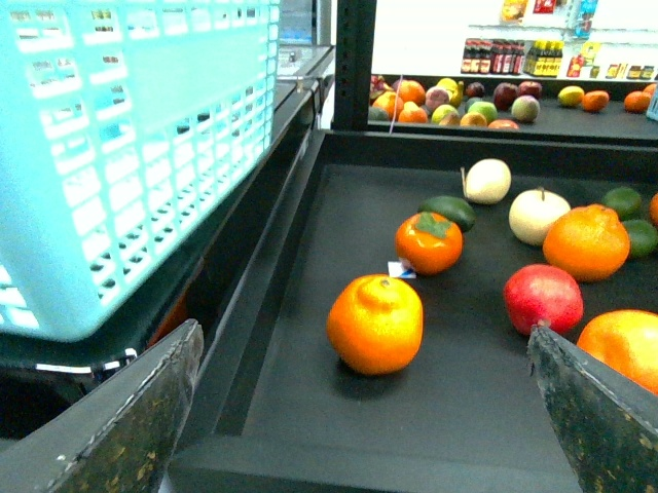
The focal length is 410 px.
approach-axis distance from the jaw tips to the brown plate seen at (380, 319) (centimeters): can't see any brown plate
forward distance from fingertips along the gripper's axis to the orange fruit seen at (376, 323) (centimeters): 22
